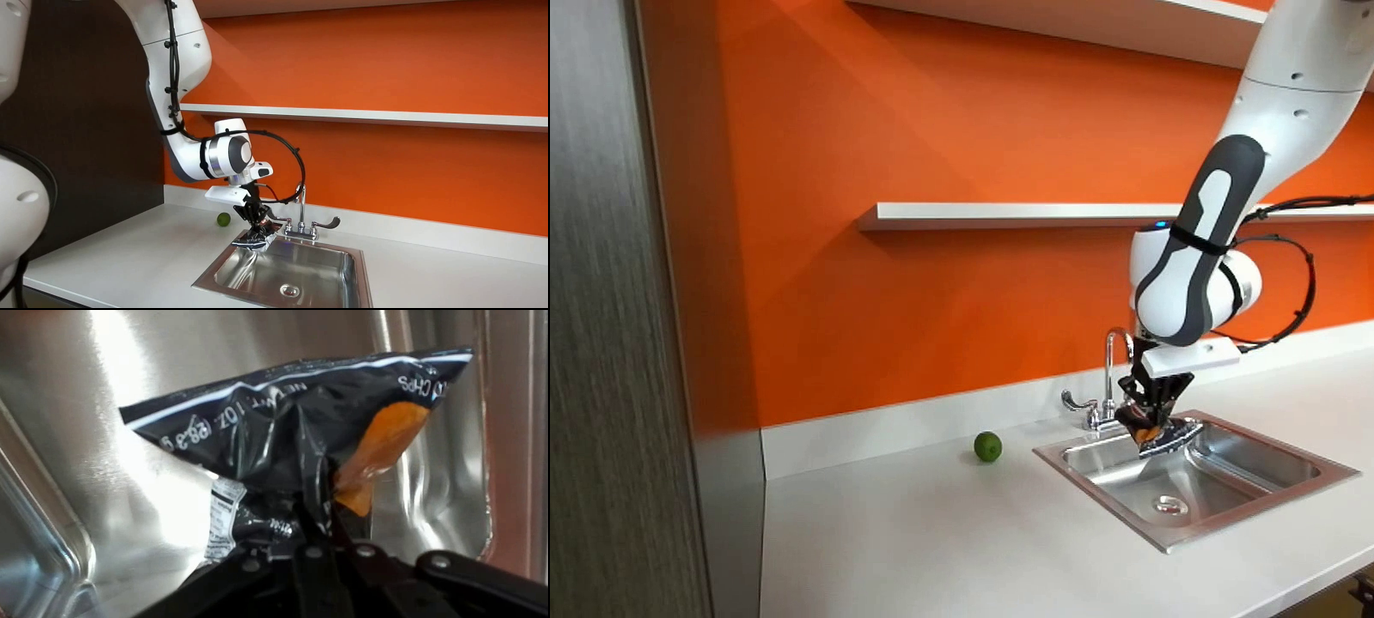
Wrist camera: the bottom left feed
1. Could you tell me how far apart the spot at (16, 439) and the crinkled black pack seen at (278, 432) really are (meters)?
About 0.358 m, straight-line.
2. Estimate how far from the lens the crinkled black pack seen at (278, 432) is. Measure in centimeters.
It's about 13.6 cm away.
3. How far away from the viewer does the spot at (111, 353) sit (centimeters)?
Close to 37.2 cm.
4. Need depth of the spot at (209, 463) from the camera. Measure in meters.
I'd estimate 0.136 m.
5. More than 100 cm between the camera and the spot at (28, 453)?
no
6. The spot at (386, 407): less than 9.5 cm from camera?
no
